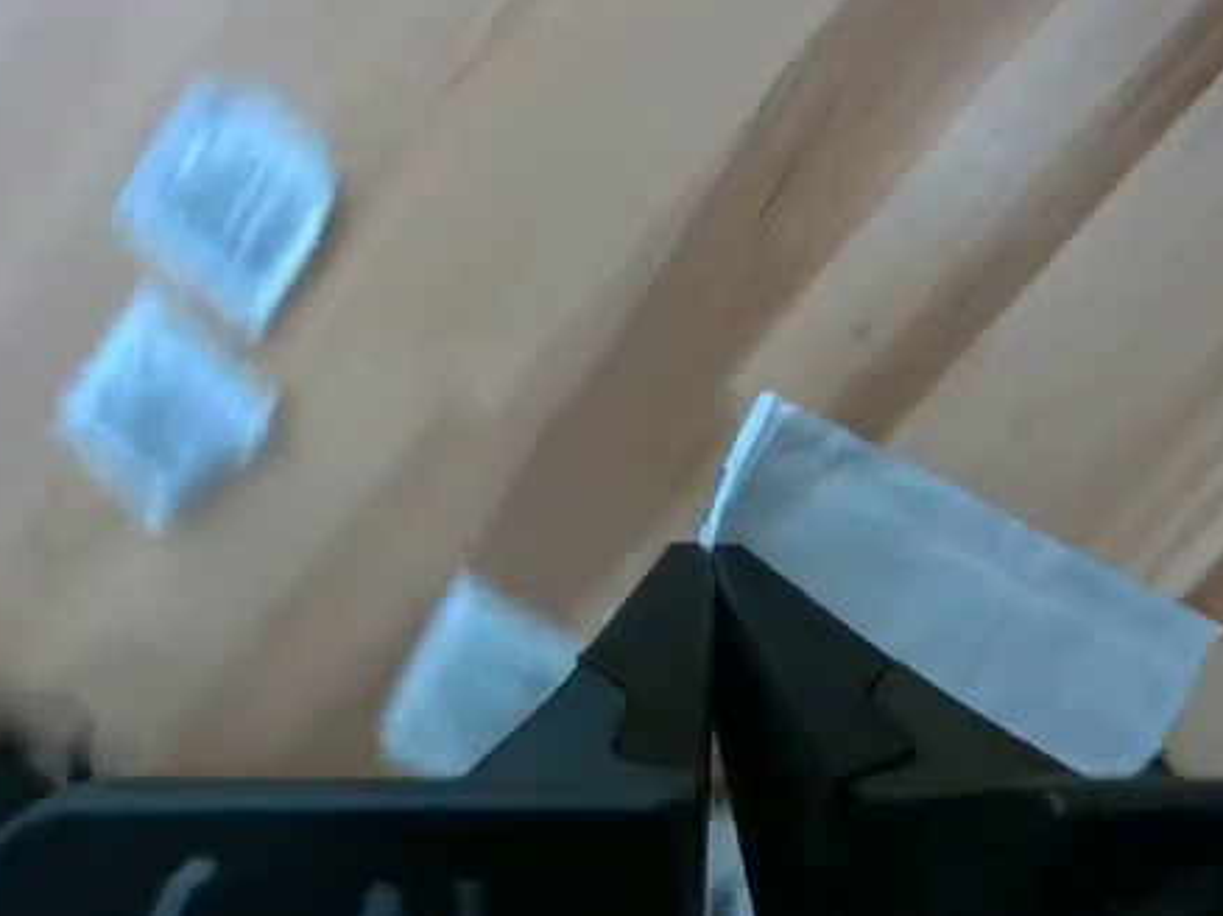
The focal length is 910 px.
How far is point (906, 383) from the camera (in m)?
0.243
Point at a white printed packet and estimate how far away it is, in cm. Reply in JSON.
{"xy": [224, 205], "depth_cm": 25.6}
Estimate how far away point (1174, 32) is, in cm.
22.8
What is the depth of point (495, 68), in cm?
24.6
